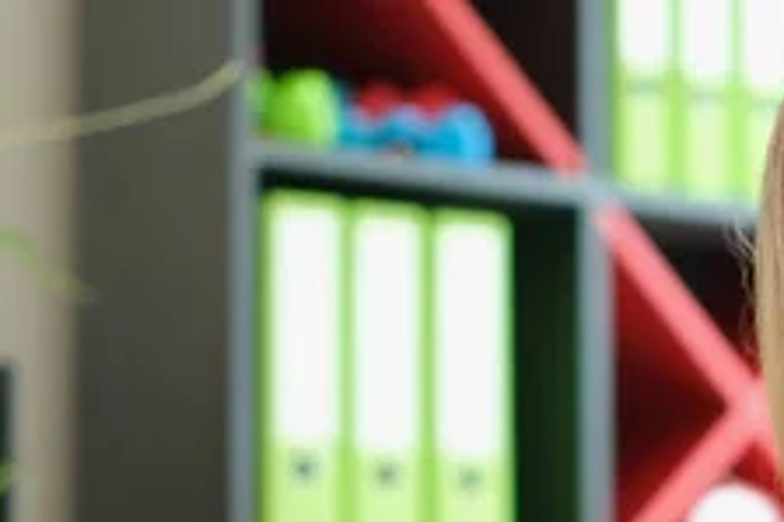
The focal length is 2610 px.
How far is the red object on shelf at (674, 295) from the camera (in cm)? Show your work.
Endpoints: (599, 209), (753, 408)
Actual span ≈ 28.9 cm
Span in the image = √((753 - 599)² + (408 - 209)²) = 252 px
Distance from the camera = focal length · actual span / span in the image = 2610 · 28.9 / 252 = 299.3 cm
